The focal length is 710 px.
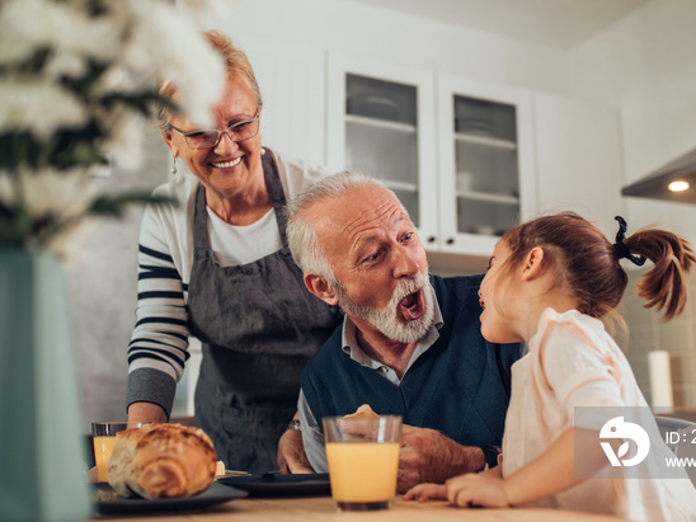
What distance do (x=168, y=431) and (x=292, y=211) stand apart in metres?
0.96

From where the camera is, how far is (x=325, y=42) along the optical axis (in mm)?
3667

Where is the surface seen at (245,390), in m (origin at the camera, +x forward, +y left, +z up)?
(1.88, 0.27, -0.34)

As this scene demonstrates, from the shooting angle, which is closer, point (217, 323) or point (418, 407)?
point (418, 407)

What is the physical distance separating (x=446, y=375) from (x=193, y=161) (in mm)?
781

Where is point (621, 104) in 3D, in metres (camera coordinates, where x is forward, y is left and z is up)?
(3.90, -1.53, 0.87)

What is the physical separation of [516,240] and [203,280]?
83cm

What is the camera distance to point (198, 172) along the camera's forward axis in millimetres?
1724

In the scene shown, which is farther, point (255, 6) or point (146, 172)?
point (255, 6)

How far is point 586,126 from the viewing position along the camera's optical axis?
3.84m

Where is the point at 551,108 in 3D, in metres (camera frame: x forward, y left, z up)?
(3.80, -1.10, 0.83)

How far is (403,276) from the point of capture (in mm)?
1492

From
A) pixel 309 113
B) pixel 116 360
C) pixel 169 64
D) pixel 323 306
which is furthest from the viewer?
pixel 309 113

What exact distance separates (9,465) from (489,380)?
3.55ft

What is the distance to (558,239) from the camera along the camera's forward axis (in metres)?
1.28

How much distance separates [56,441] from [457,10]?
374cm

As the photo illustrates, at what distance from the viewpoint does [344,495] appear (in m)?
0.73

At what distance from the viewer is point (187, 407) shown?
9.22 ft

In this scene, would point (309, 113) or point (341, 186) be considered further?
point (309, 113)

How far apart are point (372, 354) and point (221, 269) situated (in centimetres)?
50

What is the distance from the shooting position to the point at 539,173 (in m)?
3.73

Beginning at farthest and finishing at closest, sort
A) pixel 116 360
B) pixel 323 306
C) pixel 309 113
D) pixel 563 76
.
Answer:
1. pixel 563 76
2. pixel 309 113
3. pixel 116 360
4. pixel 323 306

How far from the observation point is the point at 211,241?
6.12ft
